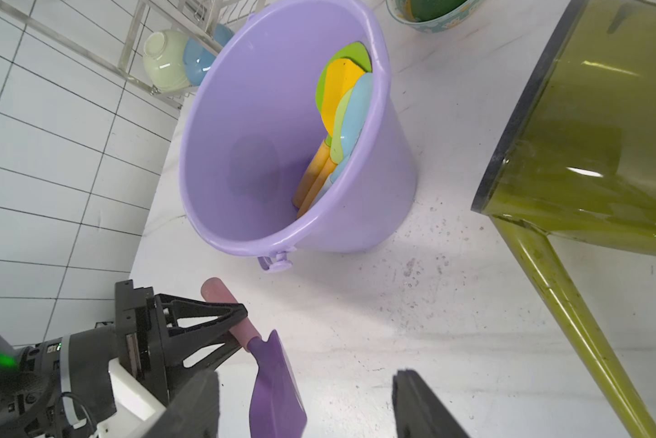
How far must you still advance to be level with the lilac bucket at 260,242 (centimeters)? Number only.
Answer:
11.9
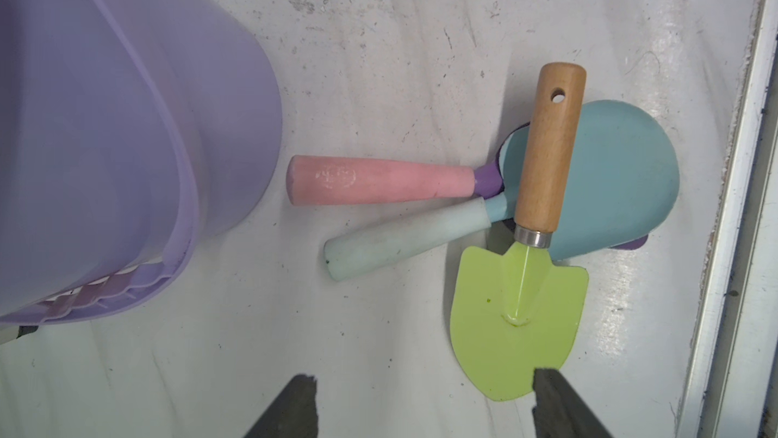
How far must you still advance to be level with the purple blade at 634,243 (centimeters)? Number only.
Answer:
9.9
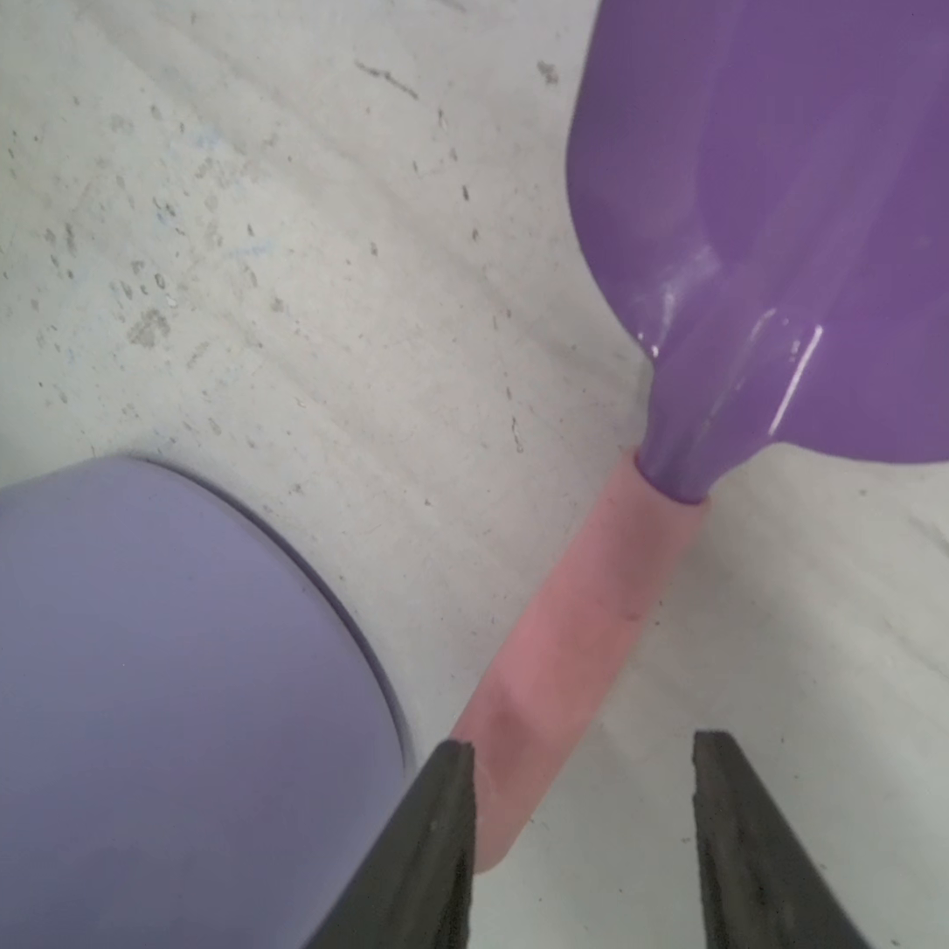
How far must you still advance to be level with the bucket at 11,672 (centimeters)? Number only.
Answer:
1.6
